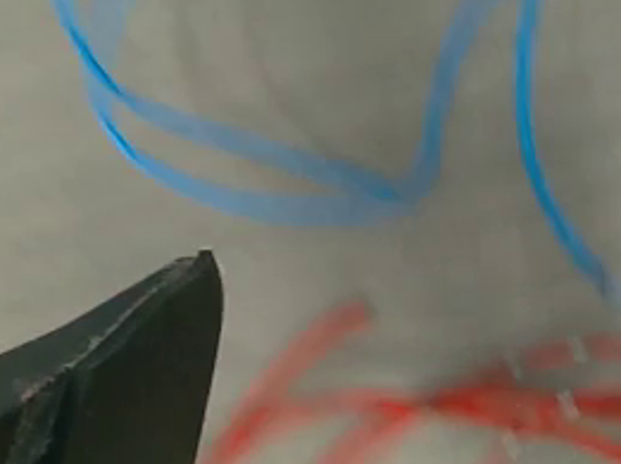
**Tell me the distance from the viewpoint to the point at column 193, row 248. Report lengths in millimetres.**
Approximately 237 mm.

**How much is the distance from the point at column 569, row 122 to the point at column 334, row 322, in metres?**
About 0.073 m, straight-line.

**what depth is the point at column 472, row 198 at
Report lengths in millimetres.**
Around 213 mm.

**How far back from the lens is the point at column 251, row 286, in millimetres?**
It's 232 mm away.

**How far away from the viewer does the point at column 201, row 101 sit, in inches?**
About 9.3 in from the camera.

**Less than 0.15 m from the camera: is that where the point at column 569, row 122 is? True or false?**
false

